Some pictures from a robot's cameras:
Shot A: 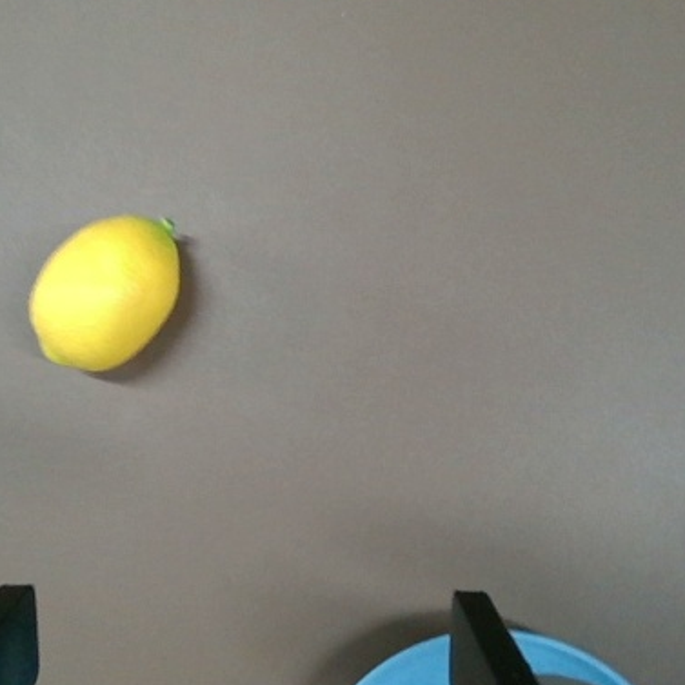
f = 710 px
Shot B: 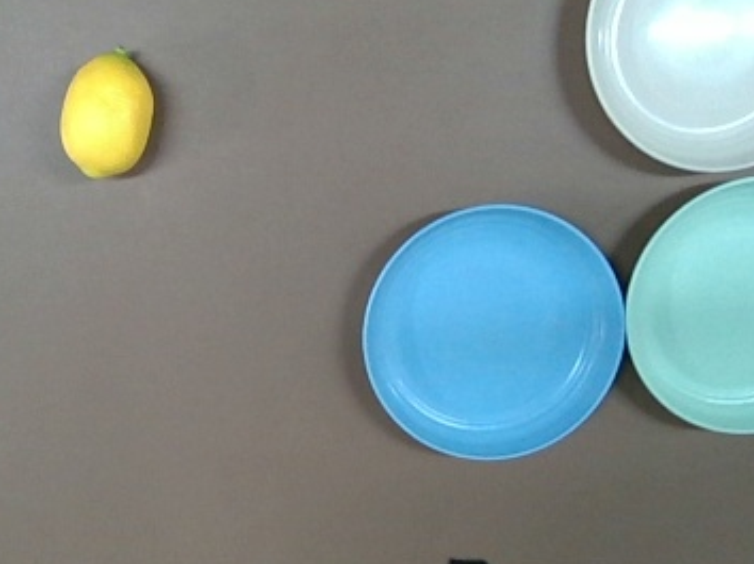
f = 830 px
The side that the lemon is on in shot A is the left.
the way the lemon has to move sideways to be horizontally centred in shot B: right.
